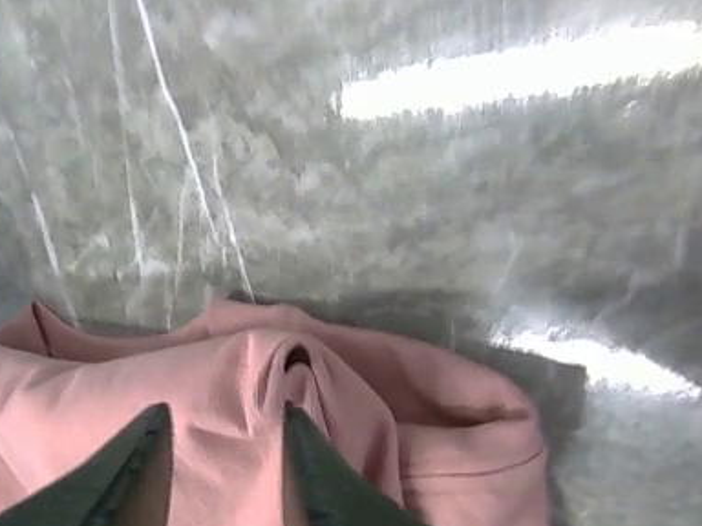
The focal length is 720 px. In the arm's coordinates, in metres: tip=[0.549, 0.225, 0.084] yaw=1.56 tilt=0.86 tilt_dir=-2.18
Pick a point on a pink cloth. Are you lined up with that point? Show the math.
Pink cloth: pixel (432, 426)
Where the gripper would land if lowered vertically: (297, 380)
Offset right in the picture: about 0.021 m
Offset up in the picture: about -0.015 m
Picture right, in the arm's axes = (cos(yaw), sin(yaw)) = (cos(1.56), sin(1.56)) = (0.011, 1.000)
Picture up, in the arm's axes = (-sin(yaw), cos(yaw)) = (-1.000, 0.011)
Move = offset right * picture right + offset up * picture up = 0.021 * (0.011, 1.000) + (-0.015) * (-1.000, 0.011) = (0.015, 0.021) m
Goal = tip + move = (0.549, 0.225) + (0.015, 0.021) = (0.564, 0.246) m
Distance to move = sqrt(0.015^2 + 0.021^2) = 0.026 m
Lined up (within 0.02 m)? 0.026 >= 0.02, so no
